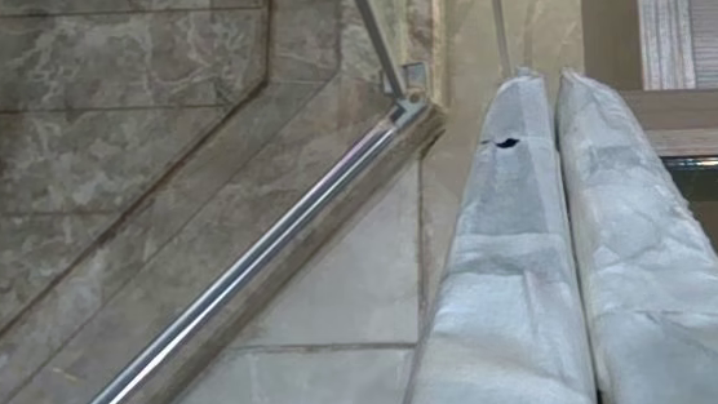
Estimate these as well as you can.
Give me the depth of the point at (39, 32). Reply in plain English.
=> The distance from the camera to the point at (39, 32) is 578 millimeters.
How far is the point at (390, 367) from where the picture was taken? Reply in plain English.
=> The depth of the point at (390, 367) is 522 millimeters.
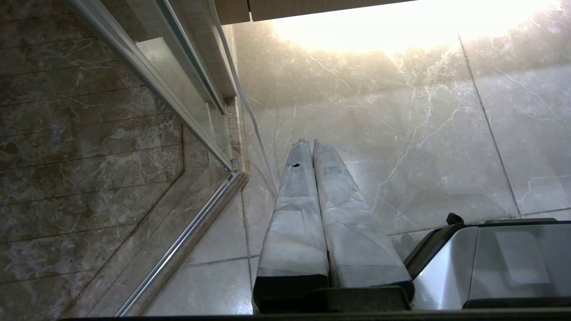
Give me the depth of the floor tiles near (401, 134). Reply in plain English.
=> The distance from the camera to the floor tiles near (401, 134) is 557 millimeters.
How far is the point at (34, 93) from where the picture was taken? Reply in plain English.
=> The depth of the point at (34, 93) is 572 millimeters.
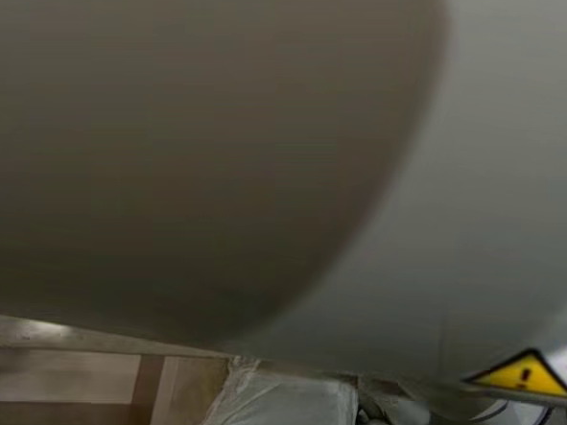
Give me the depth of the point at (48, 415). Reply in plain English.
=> The distance from the camera to the point at (48, 415) is 688 millimeters.
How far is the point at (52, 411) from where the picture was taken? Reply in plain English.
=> The depth of the point at (52, 411) is 688 millimeters.
